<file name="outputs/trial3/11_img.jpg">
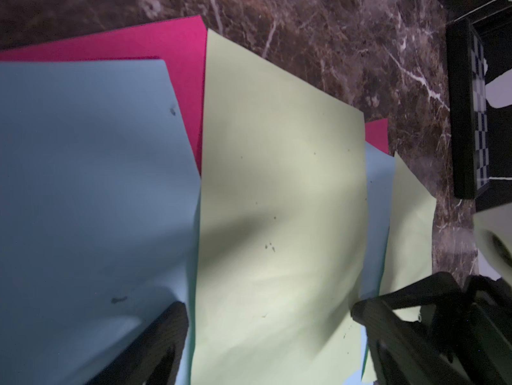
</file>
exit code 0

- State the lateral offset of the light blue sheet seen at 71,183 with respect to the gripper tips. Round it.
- 3 in to the left, more or less.
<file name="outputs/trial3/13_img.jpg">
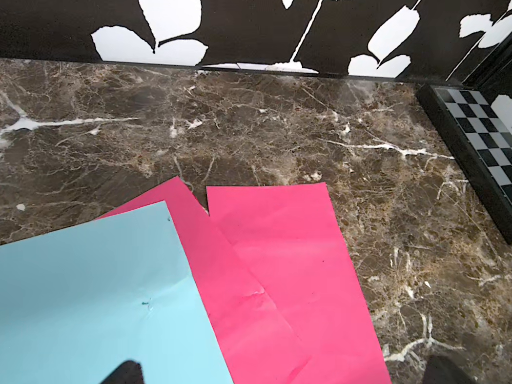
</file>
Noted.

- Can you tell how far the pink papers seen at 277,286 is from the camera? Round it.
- 13 in or so.
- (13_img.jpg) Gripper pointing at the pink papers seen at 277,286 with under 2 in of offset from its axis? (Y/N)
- N
